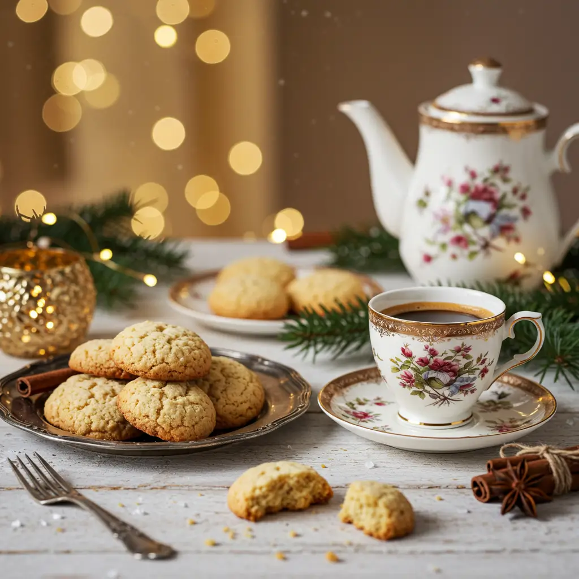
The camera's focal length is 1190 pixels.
Give me the range from the camera to the saucer. Answer: about 73.2 cm
What is the true 3D distance from the teapot lid near x=484, y=95 to point x=404, y=454? Answer: about 32.2 cm
The cinnamon stick near x=43, y=381 — depth? Answer: about 76.6 cm
